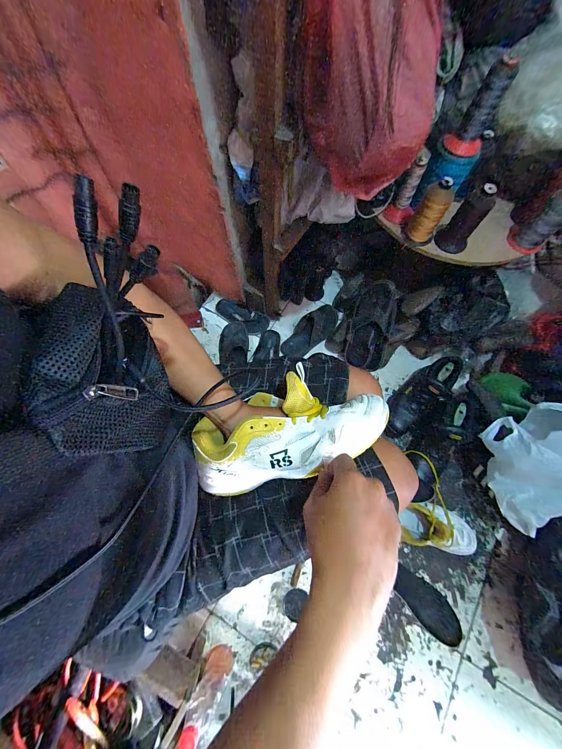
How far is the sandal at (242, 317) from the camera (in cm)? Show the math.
Opposite edges: (215, 305), (267, 329)
Actual size parallel to the image plane ≈ 20.6 cm
Size in the image = √((267 - 215)² + (329 - 305)²) = 57 px
Focal length ≈ 270 px
Depth = focal length · actual size / size in the image = 270 · 20.6 / 57 = 97.6 cm
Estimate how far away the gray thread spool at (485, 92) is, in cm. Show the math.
Opposite edges: (512, 55), (464, 140)
Actual size parallel to the image plane ≈ 19.7 cm
Size in the image = √((512 - 464)² + (140 - 55)²) = 98 px
Depth = focal length · actual size / size in the image = 270 · 19.7 / 98 = 54.3 cm
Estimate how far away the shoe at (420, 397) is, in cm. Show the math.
Opposite edges: (386, 434), (463, 362)
Actual size parallel to the image plane ≈ 32.9 cm
Size in the image = √((463 - 386)² + (434 - 362)²) = 105 px
Depth = focal length · actual size / size in the image = 270 · 32.9 / 105 = 84.6 cm
